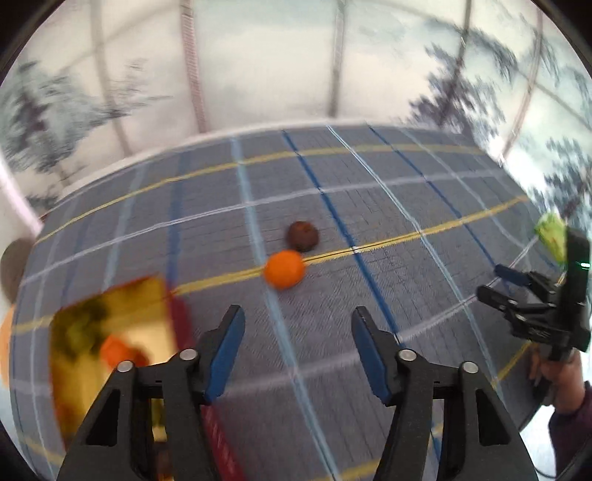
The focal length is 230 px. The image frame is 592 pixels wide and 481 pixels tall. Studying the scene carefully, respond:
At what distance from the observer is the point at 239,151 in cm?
38.7

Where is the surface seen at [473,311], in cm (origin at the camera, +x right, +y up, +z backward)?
(21.3, -7.4, -20.8)

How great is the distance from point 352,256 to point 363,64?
2.595 feet

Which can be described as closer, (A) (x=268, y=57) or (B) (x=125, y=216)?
(B) (x=125, y=216)

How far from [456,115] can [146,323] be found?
3.966 feet

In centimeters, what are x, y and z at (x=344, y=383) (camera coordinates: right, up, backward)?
(4.1, -11.7, -17.2)

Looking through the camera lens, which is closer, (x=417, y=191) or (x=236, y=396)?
(x=236, y=396)

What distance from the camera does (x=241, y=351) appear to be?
0.617 feet

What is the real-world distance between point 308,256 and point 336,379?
5.19 inches

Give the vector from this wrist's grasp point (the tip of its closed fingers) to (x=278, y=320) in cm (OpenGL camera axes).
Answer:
(-1.7, -3.1, -7.7)

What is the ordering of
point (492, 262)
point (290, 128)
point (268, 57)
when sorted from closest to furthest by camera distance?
point (492, 262) → point (290, 128) → point (268, 57)

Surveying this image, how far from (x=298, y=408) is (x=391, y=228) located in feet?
0.776

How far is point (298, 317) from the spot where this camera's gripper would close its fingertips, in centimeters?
8.4

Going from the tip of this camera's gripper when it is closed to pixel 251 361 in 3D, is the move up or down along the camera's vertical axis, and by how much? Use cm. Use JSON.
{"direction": "down", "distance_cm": 6.4}

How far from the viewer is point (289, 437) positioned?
143mm

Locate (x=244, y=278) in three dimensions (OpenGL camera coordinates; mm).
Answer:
(-55, -30, -233)

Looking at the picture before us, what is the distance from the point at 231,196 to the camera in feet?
1.013

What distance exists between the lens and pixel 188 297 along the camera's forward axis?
0.712 ft

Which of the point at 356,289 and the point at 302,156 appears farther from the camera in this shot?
the point at 302,156

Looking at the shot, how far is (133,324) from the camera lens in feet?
0.629

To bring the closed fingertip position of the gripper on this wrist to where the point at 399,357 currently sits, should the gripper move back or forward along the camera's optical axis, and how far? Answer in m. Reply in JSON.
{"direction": "back", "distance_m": 0.061}

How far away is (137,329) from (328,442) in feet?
0.714

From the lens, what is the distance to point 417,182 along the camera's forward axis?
0.347m

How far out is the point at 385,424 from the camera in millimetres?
146

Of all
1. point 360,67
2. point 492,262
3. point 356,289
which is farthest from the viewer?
point 360,67

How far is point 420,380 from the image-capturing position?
0.056 m

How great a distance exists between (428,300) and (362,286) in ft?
0.264
